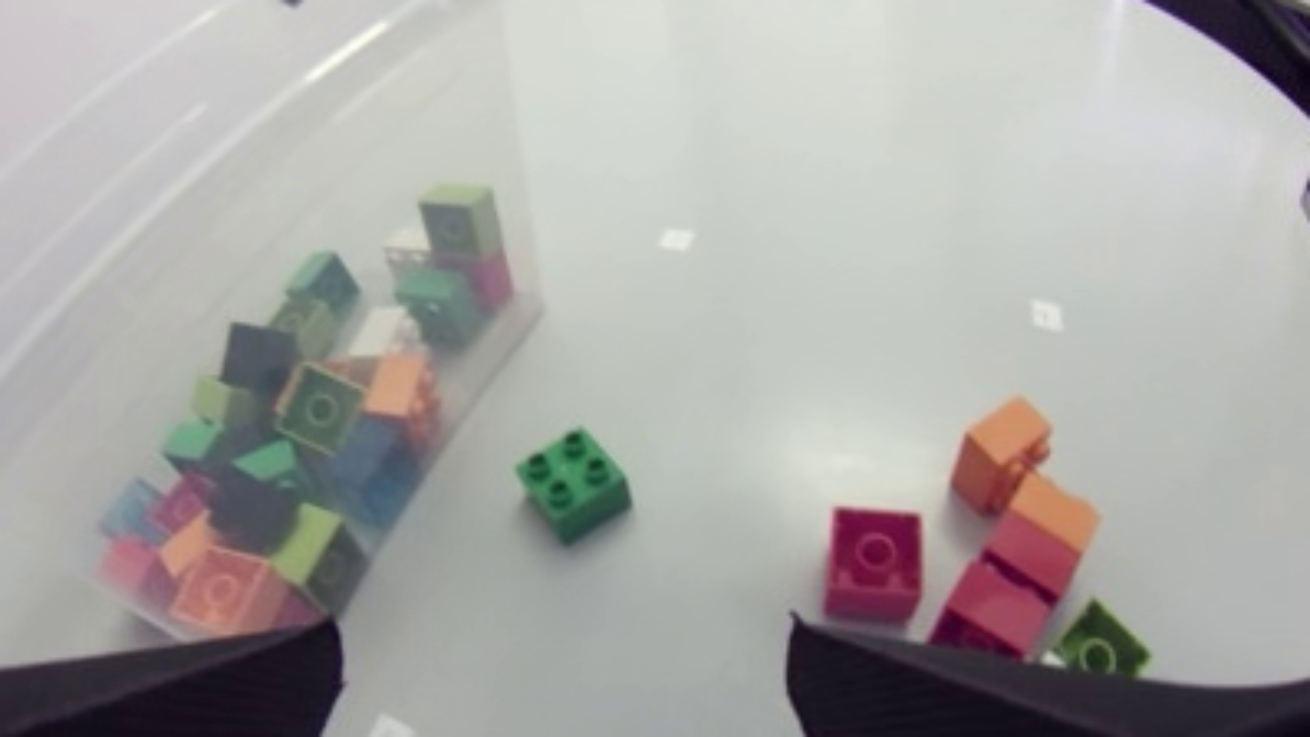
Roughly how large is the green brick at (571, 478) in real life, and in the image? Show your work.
Real size ≈ 3.6 cm
Edge pixels: (550, 444), (600, 525)
Apparent size = √((600 - 550)² + (525 - 444)²) = 95 px
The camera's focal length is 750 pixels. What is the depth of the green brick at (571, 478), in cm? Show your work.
Distance = focal length × real size / apparent size = 750 × 3.6 / 95 = 28.4 cm
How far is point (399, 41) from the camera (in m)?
0.20
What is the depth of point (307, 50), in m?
0.32
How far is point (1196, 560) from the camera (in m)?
0.21
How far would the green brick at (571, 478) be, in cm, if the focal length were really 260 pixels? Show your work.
Distance = focal length × real size / apparent size = 260 × 3.6 / 95 = 9.9 cm
